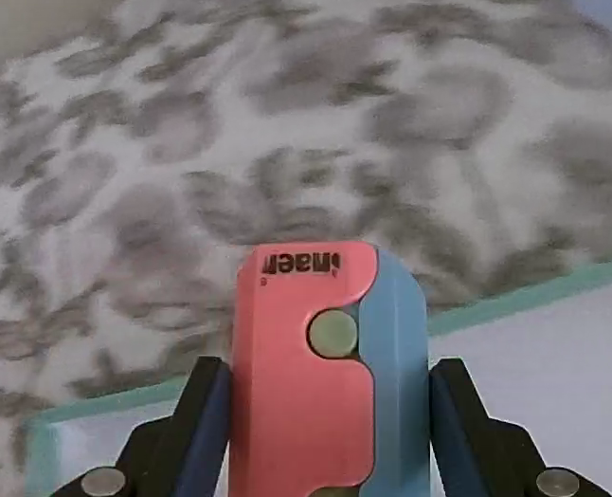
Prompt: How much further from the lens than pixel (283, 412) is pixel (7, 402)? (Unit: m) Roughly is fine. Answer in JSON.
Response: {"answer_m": 0.17}

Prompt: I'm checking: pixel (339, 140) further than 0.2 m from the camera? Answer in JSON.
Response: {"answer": true}

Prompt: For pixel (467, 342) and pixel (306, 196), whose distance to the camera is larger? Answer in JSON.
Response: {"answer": "pixel (306, 196)"}

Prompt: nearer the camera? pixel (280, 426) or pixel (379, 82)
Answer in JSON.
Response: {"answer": "pixel (280, 426)"}

